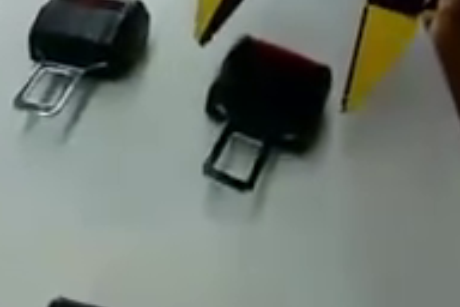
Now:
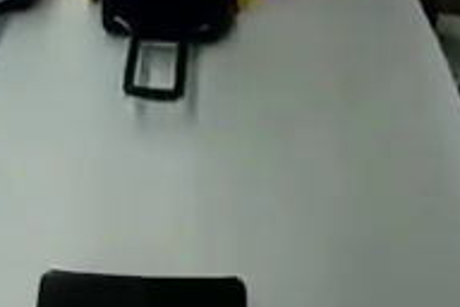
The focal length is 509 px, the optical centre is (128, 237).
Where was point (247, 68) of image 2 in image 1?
[304, 170]
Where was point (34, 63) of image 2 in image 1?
[117, 131]
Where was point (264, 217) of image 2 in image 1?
[302, 304]
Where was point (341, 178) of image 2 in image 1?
[372, 281]
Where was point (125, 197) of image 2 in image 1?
[184, 267]
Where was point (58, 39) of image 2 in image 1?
[141, 113]
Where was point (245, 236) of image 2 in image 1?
out of view
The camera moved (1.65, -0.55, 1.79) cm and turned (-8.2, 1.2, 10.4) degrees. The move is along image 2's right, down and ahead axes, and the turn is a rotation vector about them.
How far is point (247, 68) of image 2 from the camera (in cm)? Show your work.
Match in image 1: (304, 170)
Lens distortion: too large to triangulate
Depth by eye ~ 18.6 cm
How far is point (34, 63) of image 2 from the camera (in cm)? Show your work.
Match in image 1: (117, 131)
Lens distortion: too large to triangulate
Depth by eye ~ 18.7 cm
